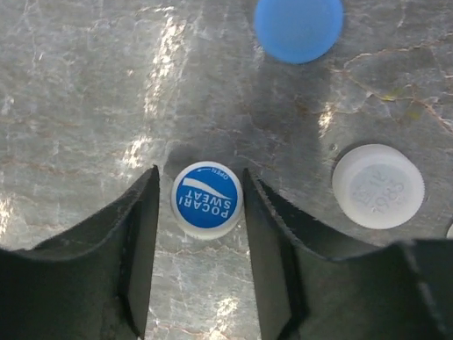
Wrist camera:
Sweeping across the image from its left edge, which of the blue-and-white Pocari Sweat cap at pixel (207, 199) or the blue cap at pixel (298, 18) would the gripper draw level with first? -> The blue-and-white Pocari Sweat cap
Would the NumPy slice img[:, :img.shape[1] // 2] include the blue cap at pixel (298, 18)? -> No
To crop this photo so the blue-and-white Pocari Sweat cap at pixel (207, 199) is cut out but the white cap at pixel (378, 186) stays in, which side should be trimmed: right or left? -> Left
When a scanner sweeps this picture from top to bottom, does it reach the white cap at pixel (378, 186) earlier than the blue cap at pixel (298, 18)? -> No
